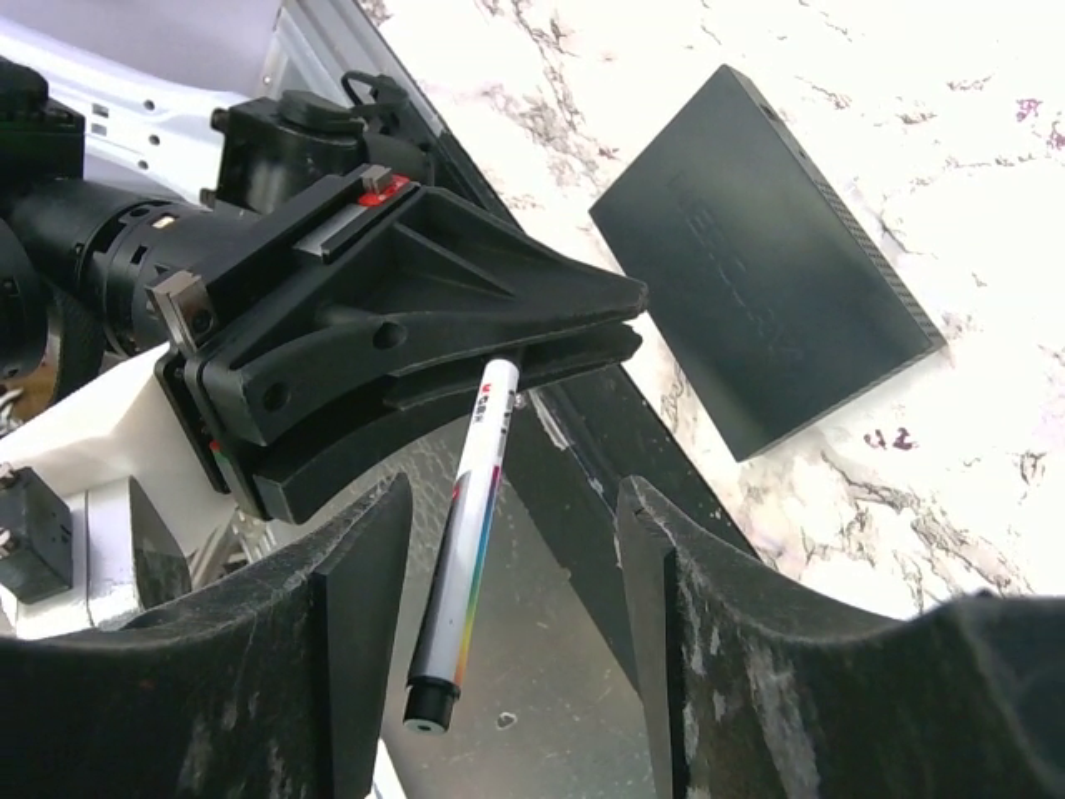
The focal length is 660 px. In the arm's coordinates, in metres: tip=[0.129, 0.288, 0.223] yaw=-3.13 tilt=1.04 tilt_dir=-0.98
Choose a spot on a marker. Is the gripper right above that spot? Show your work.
Marker: pixel (441, 650)
Spot straight below the gripper: (841, 419)
Gap right in the picture ≈ 0.012 m (measured in the arm's xy plane; from this camera angle, the point appears left of the landing spot)
Gap up in the picture ≈ -0.024 m
Picture right, in the arm's axes = (cos(yaw), sin(yaw)) = (cos(-3.13), sin(-3.13)) = (-1.000, -0.012)
Picture up, in the arm's axes = (-sin(yaw), cos(yaw)) = (0.012, -1.000)
Move = gap right · picture right + gap up · picture up = 0.012 · (-1.000, -0.012) + (-0.024) · (0.012, -1.000) = (-0.012, 0.024) m
Goal = tip + move = (0.129, 0.288) + (-0.012, 0.024) = (0.117, 0.312) m
Length of the move = √((-0.012)² + 0.024²) = 0.027 m
Lined up (within 0.02 m)? 0.027 ≥ 0.02, so no
